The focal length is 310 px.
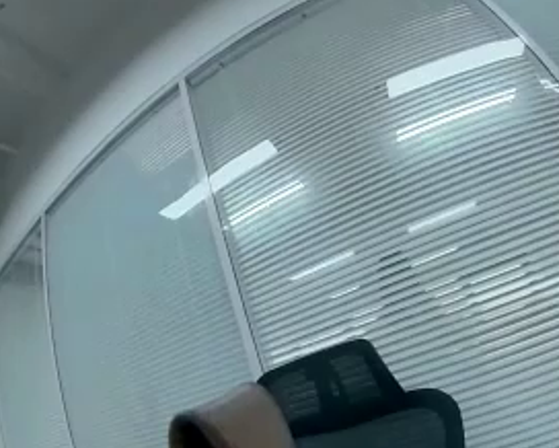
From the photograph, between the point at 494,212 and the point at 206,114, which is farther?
the point at 206,114

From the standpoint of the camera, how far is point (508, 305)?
23.38 inches

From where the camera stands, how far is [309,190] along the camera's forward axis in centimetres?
91.4

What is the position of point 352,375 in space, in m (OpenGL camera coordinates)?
(0.153, -0.306, -0.576)

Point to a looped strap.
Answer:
[222,420]

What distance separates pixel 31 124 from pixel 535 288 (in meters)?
3.24

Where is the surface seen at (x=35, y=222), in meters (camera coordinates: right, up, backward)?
(-1.469, 0.094, -1.677)

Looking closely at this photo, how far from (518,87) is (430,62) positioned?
26.6 cm

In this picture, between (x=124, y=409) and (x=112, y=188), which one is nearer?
(x=124, y=409)

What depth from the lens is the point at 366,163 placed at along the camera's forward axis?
86.8cm

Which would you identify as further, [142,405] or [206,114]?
[206,114]

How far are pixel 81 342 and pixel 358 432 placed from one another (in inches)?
48.67

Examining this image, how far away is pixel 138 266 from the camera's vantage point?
112.9 cm

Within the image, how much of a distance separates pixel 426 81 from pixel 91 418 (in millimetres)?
1734

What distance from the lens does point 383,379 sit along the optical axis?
524 millimetres

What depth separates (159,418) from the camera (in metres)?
0.88

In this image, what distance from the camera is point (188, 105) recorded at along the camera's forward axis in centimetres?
127.9

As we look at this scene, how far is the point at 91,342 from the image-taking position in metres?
1.14
